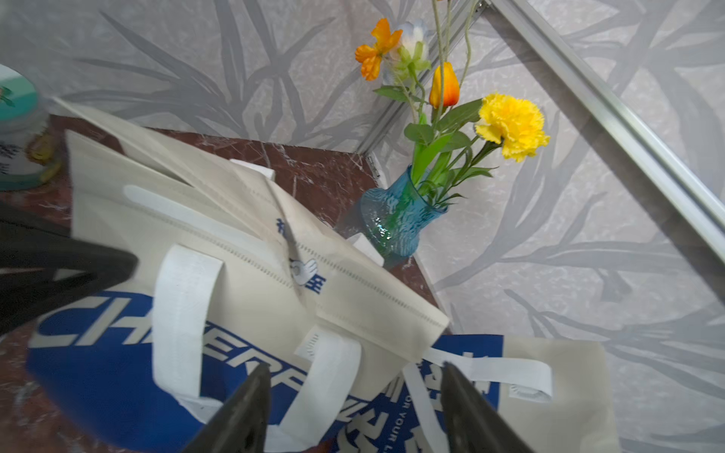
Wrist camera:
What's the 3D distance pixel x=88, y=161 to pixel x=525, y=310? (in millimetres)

588 millimeters.

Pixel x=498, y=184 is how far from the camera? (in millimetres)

485 millimeters.

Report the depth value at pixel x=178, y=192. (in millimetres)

118 millimeters.

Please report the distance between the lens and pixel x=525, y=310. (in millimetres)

471 millimeters.

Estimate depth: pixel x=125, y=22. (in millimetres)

320 millimeters.

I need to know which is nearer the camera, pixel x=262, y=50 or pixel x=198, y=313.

Pixel x=198, y=313.

